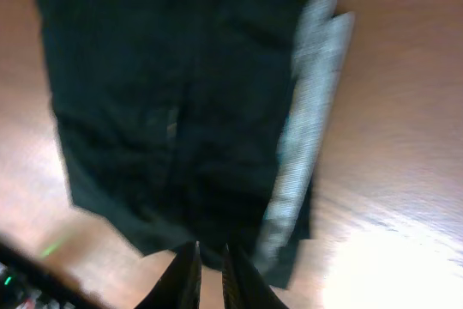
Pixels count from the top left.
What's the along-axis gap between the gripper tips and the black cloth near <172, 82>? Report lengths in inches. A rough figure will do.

7 inches

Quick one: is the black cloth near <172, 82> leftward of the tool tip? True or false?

true

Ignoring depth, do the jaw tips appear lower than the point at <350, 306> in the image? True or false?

false

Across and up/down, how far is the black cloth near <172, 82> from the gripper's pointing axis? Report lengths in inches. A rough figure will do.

1 inch to the left, 1 inch up

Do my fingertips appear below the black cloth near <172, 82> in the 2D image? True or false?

true

